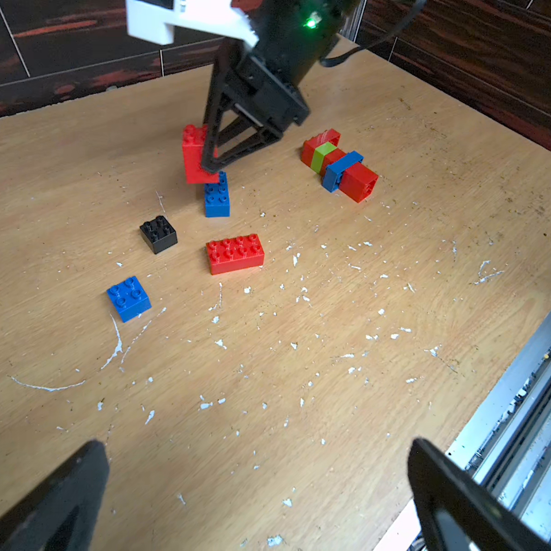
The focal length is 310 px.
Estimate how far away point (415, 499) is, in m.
0.087
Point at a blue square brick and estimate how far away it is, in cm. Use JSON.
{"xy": [127, 295], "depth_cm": 31.3}
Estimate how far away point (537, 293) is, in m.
0.386
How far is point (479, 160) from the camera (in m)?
0.531
